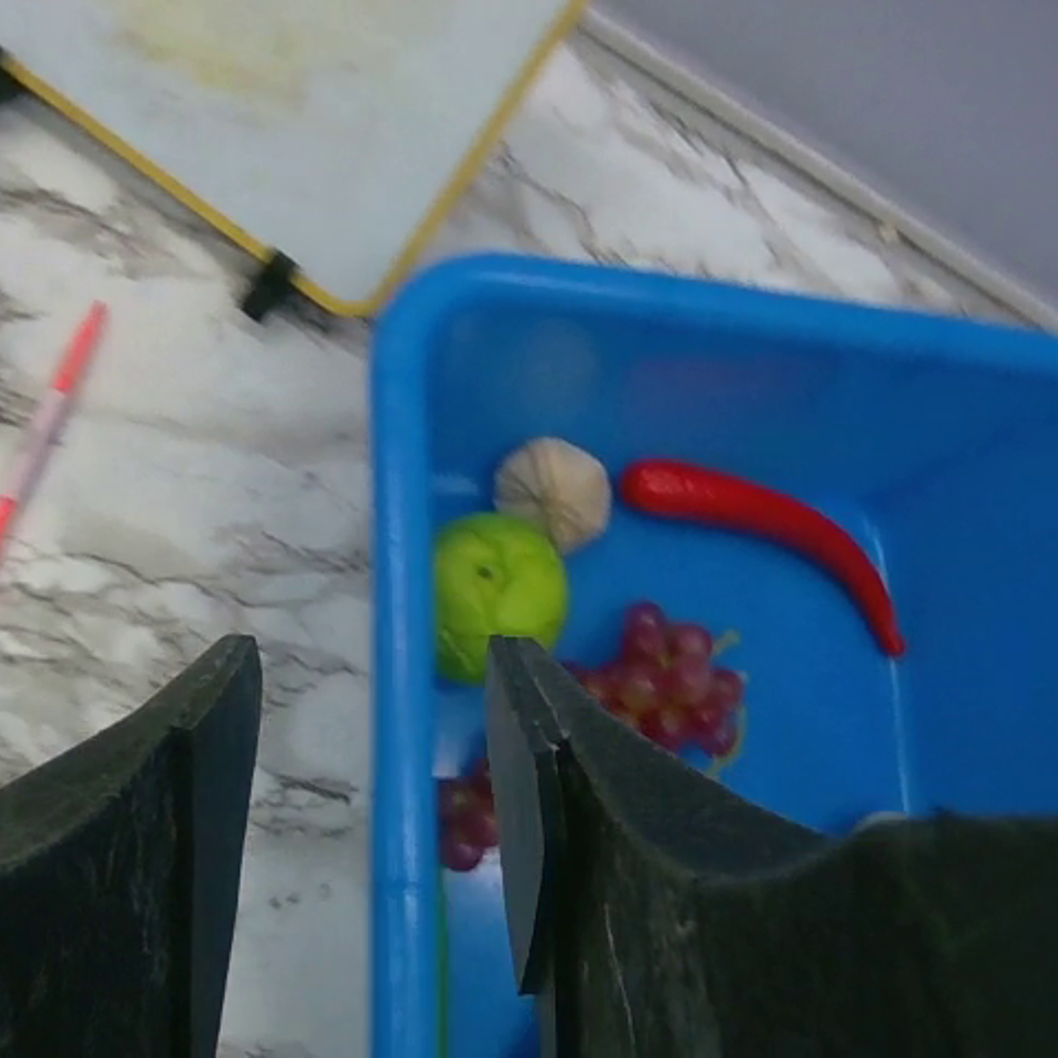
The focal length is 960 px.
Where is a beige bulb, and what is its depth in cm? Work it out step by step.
Location: (556, 488)
Endpoints: (508, 458), (607, 524)
Span in the image = sqrt((607 - 508)**2 + (524 - 458)**2) = 119 px
Physical span ~ 4.9 cm
Distance = focal length * physical span / span in the image = 960 * 4.9 / 119 = 39.5 cm
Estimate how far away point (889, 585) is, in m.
0.461
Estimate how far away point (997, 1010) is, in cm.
3.1
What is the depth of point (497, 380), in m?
0.355
